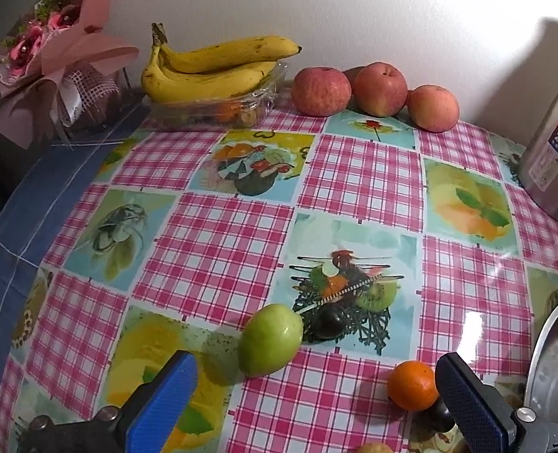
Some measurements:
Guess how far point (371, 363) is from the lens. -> 7.2 inches, roughly.
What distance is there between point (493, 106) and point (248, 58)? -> About 14.5 inches, straight-line.
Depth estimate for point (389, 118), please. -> It's roughly 14.5 inches from the lens.
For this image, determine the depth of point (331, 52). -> Somewhere near 14.5 inches.
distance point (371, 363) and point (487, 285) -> roughly 5.4 inches
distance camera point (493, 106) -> I'd estimate 12.9 inches.
